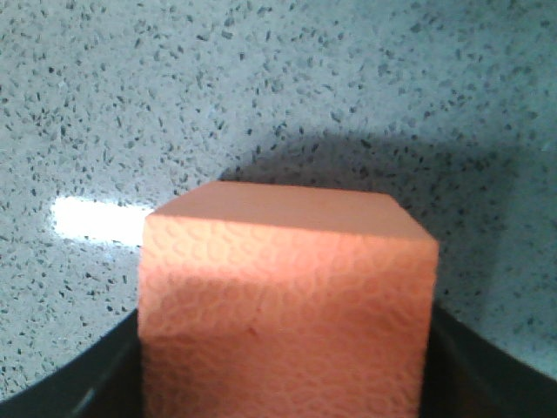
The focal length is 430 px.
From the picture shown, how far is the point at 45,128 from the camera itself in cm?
15.2

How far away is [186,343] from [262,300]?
1.7 cm

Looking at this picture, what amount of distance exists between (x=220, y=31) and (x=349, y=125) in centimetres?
5.2

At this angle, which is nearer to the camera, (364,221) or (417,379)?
(417,379)

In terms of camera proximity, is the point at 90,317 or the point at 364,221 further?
the point at 90,317

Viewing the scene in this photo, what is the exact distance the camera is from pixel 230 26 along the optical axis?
0.140 meters

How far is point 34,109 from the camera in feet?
0.497

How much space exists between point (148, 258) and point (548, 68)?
0.422 feet

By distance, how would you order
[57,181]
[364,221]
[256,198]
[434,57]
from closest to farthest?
[364,221] < [256,198] < [434,57] < [57,181]

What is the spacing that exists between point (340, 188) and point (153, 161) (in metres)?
0.065

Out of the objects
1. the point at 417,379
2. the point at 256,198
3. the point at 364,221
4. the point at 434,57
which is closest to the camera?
the point at 417,379

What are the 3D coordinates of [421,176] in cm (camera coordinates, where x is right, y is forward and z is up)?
(4.8, 14.0, 0.7)

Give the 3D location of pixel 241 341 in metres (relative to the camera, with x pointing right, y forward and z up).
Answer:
(-0.007, 0.083, -0.028)

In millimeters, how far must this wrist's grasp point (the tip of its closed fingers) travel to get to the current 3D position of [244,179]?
51

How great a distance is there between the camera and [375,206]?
115mm

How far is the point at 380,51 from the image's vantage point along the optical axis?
136mm

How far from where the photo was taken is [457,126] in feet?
0.449

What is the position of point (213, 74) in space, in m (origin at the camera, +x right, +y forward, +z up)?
(-0.021, 0.143, 0.041)

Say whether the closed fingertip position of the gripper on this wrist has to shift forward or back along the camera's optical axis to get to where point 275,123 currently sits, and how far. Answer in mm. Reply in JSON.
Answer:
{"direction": "forward", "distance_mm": 26}

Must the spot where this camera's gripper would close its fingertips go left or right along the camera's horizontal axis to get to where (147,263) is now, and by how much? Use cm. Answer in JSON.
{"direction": "left", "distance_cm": 2.8}

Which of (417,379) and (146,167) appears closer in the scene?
(417,379)

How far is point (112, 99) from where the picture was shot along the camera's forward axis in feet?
0.485

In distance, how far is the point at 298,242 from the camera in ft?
0.263

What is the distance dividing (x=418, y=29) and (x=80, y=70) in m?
0.112

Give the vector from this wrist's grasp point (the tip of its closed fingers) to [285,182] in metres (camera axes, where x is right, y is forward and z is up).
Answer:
(0.000, 0.029, 0.038)

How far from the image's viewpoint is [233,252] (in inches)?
3.21
